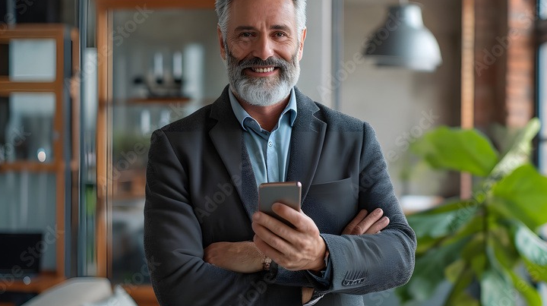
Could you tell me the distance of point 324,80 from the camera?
9.75 feet

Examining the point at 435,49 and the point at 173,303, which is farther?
the point at 435,49

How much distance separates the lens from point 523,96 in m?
3.60

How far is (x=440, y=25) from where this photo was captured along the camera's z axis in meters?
4.44

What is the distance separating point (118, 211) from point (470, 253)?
2277 millimetres

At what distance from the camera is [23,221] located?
348 centimetres

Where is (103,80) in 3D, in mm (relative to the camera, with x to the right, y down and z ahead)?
(-1114, -481, 3662)

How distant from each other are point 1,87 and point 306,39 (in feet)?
6.18

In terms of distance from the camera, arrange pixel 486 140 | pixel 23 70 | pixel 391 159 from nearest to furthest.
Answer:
pixel 486 140 → pixel 23 70 → pixel 391 159

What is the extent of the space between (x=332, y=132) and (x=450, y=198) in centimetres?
375

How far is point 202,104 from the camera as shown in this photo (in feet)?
12.5

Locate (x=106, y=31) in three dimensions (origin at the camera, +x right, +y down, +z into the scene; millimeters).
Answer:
(-1096, -803, 3658)

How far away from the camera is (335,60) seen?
14.0 ft

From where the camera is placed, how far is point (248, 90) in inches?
40.9

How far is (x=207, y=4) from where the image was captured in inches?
145

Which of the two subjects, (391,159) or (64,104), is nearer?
(64,104)

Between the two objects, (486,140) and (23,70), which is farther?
(23,70)

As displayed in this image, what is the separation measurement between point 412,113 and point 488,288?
2109 millimetres

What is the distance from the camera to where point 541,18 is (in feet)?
11.3

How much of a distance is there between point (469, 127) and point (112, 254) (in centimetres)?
281

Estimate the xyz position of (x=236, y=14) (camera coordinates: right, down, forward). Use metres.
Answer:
(-0.07, -0.26, 1.02)

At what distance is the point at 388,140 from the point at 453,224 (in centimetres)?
177

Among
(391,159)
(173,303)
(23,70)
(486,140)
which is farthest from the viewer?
(391,159)
